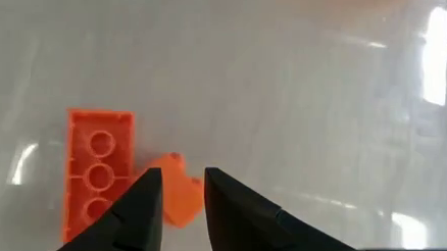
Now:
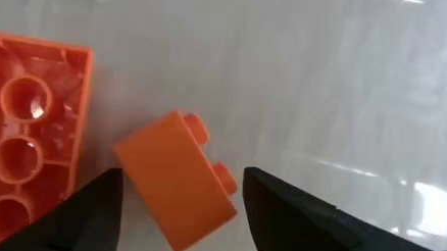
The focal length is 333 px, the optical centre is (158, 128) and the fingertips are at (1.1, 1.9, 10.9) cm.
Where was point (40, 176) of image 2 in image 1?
[113, 185]
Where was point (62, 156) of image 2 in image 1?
[123, 173]
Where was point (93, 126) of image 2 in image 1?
[136, 156]
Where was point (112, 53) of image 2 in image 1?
[143, 114]
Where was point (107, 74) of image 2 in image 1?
[142, 126]
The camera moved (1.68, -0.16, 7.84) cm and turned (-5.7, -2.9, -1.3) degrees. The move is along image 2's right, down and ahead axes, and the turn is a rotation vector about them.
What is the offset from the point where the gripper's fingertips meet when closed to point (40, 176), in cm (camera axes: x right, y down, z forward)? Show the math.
In image 1: (113, 185)
Lens distortion: small
Corrected for the turn = (113, 185) rotated by (5.7, 2.9, 1.3) degrees = (130, 150)
Disparity in x = 130 − 40 = 90 px
Pixels from centre = 130 − 158 = -28 px
Depth = (focal length × move right − pixels from centre × move ahead) ÷ disparity = (333 × 1.68 − (-28) × 7.84) ÷ 90 = (559.44 − (-219.52)) ÷ 90 = 778.96 ÷ 90 = 8.7 cm
Right of the camera = (x − centre x) × depth ÷ focal length = (40 − 158) × 8.7 ÷ 333 = -3.1 cm
Down from the camera = (y − centre y) × depth ÷ focal length = (176 − 128) × 8.7 ÷ 333 = 1.3 cm
Offset = (right, down, depth) − fingertips = (-3.1, 1.3, 8.7) − (1.1, 1.9, 10.9) = (-4.2, -0.6, -2.2) cm
Between the fingers? maybe
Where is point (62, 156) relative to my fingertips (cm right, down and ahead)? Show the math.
In image 1: (123, 173)
Lens distortion: small
Corrected for the turn = (123, 173) rotated by (5.7, 2.9, 1.3) degrees = (140, 139)
Disparity in x = 140 − 62 = 78 px
Pixels from centre = 140 − 158 = -18 px
Depth = (focal length × move right − pixels from centre × move ahead) ÷ disparity = (333 × 1.68 − (-18) × 7.84) ÷ 78 = (559.44 − (-141.12)) ÷ 78 = 700.56 ÷ 78 = 9.0 cm
Right of the camera = (x − centre x) × depth ÷ focal length = (62 − 158) × 9.0 ÷ 333 = -2.6 cm
Down from the camera = (y − centre y) × depth ÷ focal length = (156 − 128) × 9.0 ÷ 333 = 0.8 cm
Offset = (right, down, depth) − fingertips = (-2.6, 0.8, 9.0) − (1.1, 1.9, 10.9) = (-3.7, -1.1, -1.9) cm
Between the fingers? maybe
